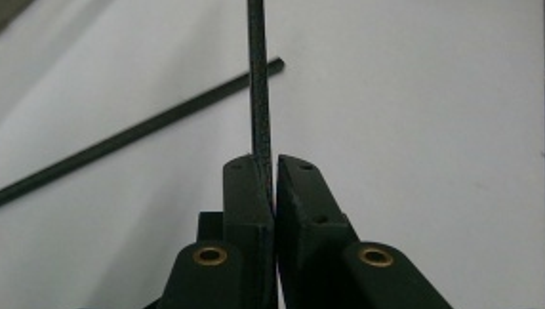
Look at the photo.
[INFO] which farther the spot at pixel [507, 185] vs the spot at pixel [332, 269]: The spot at pixel [507, 185].
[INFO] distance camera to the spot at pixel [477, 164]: 20.4 cm.
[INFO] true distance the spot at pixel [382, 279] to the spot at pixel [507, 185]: 16.4 cm.
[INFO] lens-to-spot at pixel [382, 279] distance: 6.5 cm.
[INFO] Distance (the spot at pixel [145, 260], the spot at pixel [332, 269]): 9.1 cm.
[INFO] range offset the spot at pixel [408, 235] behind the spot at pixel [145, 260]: 3.1 cm.
